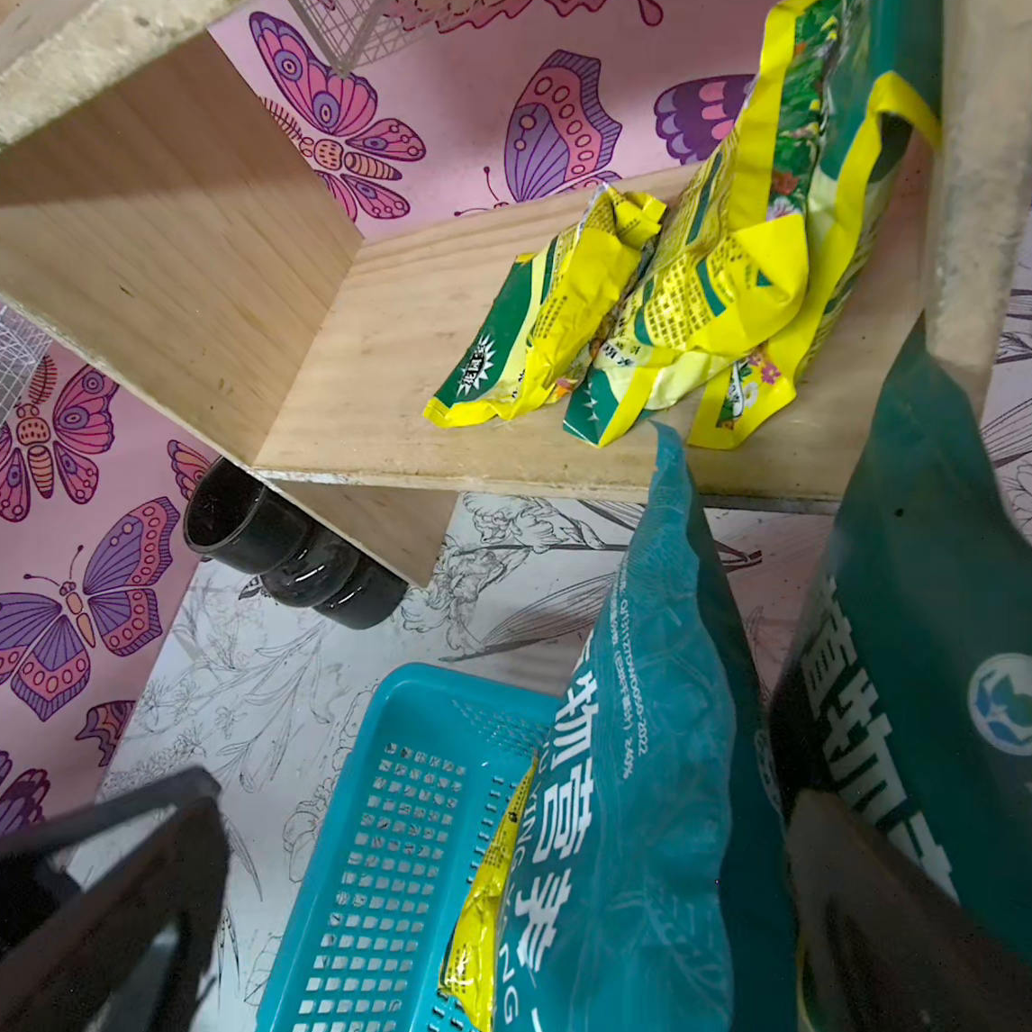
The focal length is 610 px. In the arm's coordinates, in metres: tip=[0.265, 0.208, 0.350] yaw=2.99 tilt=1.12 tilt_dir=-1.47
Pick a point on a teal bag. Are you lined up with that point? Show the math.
Teal bag: at (649, 927)
Where the gripper would land if lowered vertically: (645, 869)
Error right in the image ≈ 0.001 m
Error up in the image ≈ -0.011 m
Image right, in the arm's axes = (cos(yaw), sin(yaw)) = (cos(2.99), sin(2.99)) = (-0.989, 0.151)
Image up, in the arm's axes = (-sin(yaw), cos(yaw)) = (-0.151, -0.989)
Move = error right × image right + error up × image up = 0.001 × (-0.989, 0.151) + (-0.011) × (-0.151, -0.989) = (0.001, 0.011) m
Goal = tip + move = (0.265, 0.208) + (0.001, 0.011) = (0.266, 0.219) m
Distance to move = √(0.001² + 0.011²) = 0.011 m
Lined up (within 0.02 m)? 0.011 < 0.02, so yes
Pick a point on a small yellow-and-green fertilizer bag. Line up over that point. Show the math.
Small yellow-and-green fertilizer bag: at (721, 285)
Where the gripper would land if lowered vertically: (645, 869)
Error right in the image ≈ 0.049 m
Error up in the image ≈ 0.136 m
Image right, in the arm's axes = (cos(yaw), sin(yaw)) = (cos(2.99), sin(2.99)) = (-0.989, 0.151)
Image up, in the arm's axes = (-sin(yaw), cos(yaw)) = (-0.151, -0.989)
Move = error right × image right + error up × image up = 0.049 × (-0.989, 0.151) + 0.136 × (-0.151, -0.989) = (-0.069, -0.127) m
Goal = tip + move = (0.265, 0.208) + (-0.069, -0.127) = (0.196, 0.081) m
Distance to move = √((-0.069)² + (-0.127)²) = 0.145 m
Lined up before moving (within 0.02 m)? 0.145 ≥ 0.02, so no
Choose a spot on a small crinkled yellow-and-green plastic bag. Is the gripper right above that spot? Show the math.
Small crinkled yellow-and-green plastic bag: at (529, 353)
Where the gripper would land if lowered vertically: (645, 869)
Error right in the image ≈ -0.029 m
Error up in the image ≈ 0.175 m
Image right, in the arm's axes = (cos(yaw), sin(yaw)) = (cos(2.99), sin(2.99)) = (-0.989, 0.151)
Image up, in the arm's axes = (-sin(yaw), cos(yaw)) = (-0.151, -0.989)
Move = error right × image right + error up × image up = -0.029 × (-0.989, 0.151) + 0.175 × (-0.151, -0.989) = (0.002, -0.177) m
Goal = tip + move = (0.265, 0.208) + (0.002, -0.177) = (0.267, 0.031) m
Distance to move = √(0.002² + (-0.177)²) = 0.177 m
Lined up (within 0.02 m)? 0.177 ≥ 0.02, so no
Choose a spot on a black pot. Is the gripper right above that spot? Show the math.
Black pot: at (248, 529)
Where the gripper would land if lowered vertically: (645, 869)
Error right in the image ≈ -0.301 m
Error up in the image ≈ 0.214 m
Image right, in the arm's axes = (cos(yaw), sin(yaw)) = (cos(2.99), sin(2.99)) = (-0.989, 0.151)
Image up, in the arm's axes = (-sin(yaw), cos(yaw)) = (-0.151, -0.989)
Move = error right × image right + error up × image up = -0.301 × (-0.989, 0.151) + 0.214 × (-0.151, -0.989) = (0.265, -0.257) m
Goal = tip + move = (0.265, 0.208) + (0.265, -0.257) = (0.530, -0.049) m
Distance to move = √(0.265² + (-0.257)²) = 0.369 m
Lined up (within 0.02 m)? 0.369 ≥ 0.02, so no
